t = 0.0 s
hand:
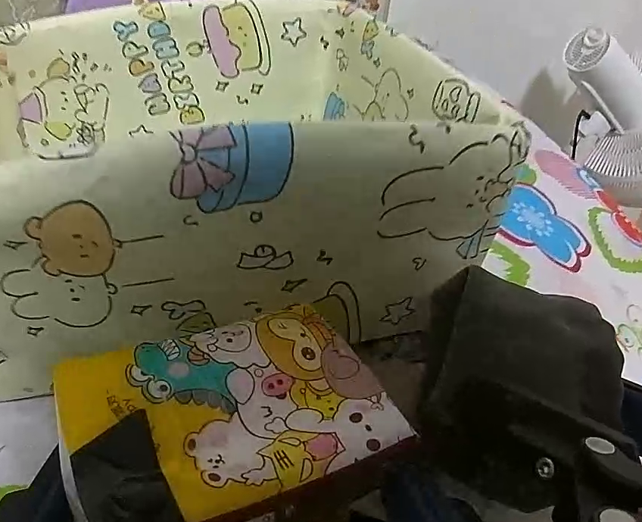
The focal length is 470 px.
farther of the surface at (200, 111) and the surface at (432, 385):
The surface at (200, 111).
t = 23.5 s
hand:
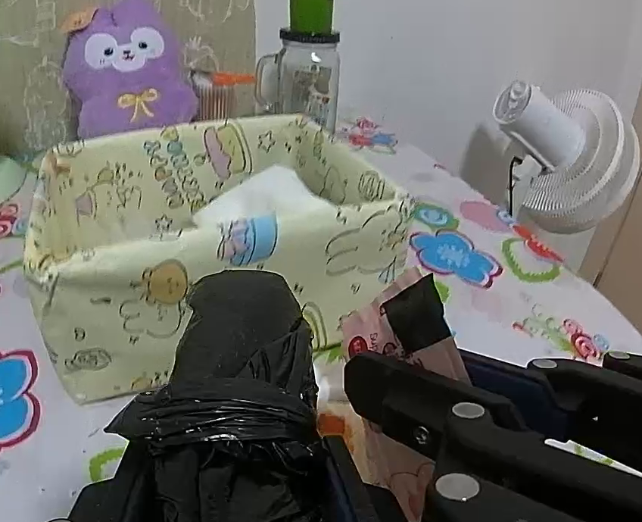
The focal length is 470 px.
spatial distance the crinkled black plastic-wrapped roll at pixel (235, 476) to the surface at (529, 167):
80.8 centimeters.
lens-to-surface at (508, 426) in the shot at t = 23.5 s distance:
8.8 centimeters.
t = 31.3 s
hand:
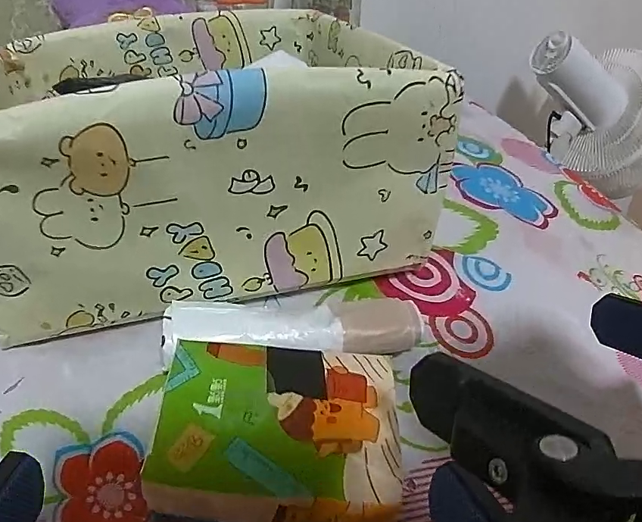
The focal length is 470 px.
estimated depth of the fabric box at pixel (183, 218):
14.9 centimeters.
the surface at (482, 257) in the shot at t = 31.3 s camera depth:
24.1 centimeters.
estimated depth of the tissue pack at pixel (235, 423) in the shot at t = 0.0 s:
9.1 centimeters.
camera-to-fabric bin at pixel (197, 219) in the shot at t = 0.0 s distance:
10.7 centimeters.
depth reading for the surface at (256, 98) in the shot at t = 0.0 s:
24.2 centimeters.
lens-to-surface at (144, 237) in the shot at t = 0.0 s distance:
10.3 centimeters.
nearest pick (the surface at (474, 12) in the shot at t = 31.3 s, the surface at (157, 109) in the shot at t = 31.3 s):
The surface at (157, 109) in the shot at t = 31.3 s.
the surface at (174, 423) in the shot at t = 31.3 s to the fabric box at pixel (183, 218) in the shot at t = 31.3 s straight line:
6.7 centimeters.
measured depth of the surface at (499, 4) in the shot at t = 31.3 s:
66.2 centimeters.
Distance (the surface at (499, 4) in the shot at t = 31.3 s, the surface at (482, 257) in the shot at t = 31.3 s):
64.5 centimeters.
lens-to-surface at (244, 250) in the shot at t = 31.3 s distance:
16.9 centimeters.
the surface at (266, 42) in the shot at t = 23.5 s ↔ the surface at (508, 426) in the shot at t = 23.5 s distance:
63.7 centimeters.
